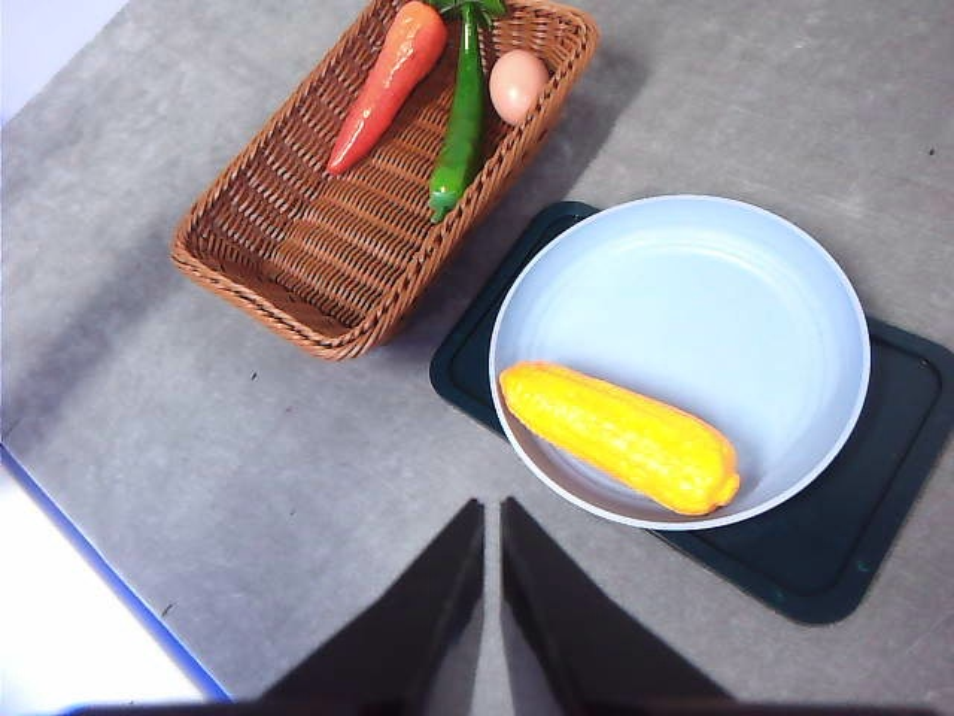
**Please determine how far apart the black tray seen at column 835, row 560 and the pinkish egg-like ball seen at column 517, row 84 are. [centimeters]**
~34.8 cm

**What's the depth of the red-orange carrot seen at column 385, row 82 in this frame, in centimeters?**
~49.5 cm

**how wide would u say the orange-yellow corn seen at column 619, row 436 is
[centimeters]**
~4.3 cm

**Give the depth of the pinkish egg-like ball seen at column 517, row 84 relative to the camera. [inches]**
~18.2 in

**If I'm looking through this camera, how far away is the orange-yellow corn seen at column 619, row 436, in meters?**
~0.335 m

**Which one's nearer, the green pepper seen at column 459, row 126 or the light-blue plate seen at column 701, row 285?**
the light-blue plate

